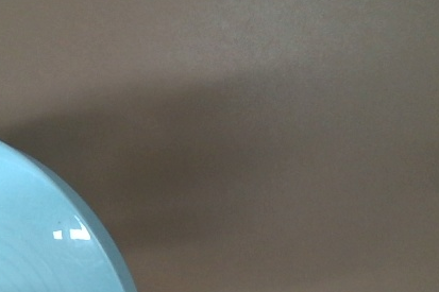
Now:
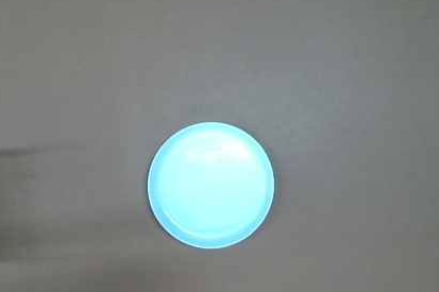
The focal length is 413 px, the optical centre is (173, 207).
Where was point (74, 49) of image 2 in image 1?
out of view
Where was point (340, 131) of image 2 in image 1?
[376, 95]
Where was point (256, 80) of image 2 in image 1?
[214, 11]
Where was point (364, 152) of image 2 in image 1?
[419, 130]
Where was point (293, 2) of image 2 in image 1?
out of view
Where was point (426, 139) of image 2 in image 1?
out of view
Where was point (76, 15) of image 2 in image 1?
out of view
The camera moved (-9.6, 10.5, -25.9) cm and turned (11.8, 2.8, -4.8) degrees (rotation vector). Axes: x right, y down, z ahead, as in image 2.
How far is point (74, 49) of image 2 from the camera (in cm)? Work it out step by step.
In image 1: out of view, so can't triangulate
Estimated depth ≈ 60.1 cm
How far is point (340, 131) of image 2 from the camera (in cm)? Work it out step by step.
In image 1: (376, 95)
Lens distortion: small
With the camera's turn undone = (376, 95) rotated by (-11.8, -2.8, 4.8) degrees = (351, 200)
Parallax in y = 200 - 131 = 69 px
Pixels from centre = 200 - 207 = -7 px
Depth = (focal length · move down - pixels from centre · move ahead) / parallax = (413 · 10.5 - (-7) · (-25.9)) / 69 = (4336.5 - 181.3) / 69 = 4155.2 / 69 = 60.2 cm
